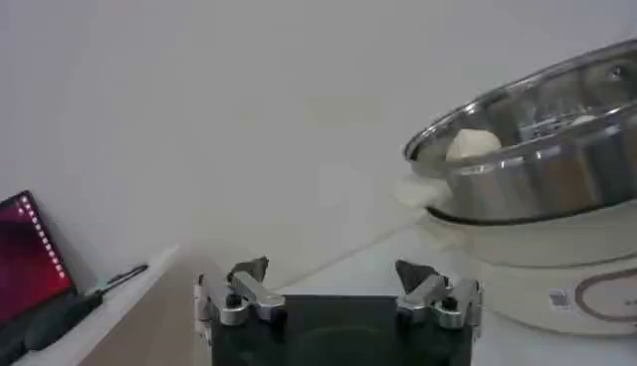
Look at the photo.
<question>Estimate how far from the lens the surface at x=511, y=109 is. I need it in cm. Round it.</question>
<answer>~48 centimetres</answer>
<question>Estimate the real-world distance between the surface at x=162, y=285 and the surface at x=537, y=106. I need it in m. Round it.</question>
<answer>~0.80 metres</answer>
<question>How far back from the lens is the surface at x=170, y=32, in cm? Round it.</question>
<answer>~64 centimetres</answer>
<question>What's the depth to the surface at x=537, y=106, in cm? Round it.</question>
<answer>~46 centimetres</answer>
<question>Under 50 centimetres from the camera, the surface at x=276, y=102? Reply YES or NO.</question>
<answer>NO</answer>
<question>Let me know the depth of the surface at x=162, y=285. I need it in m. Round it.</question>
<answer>~0.75 metres</answer>
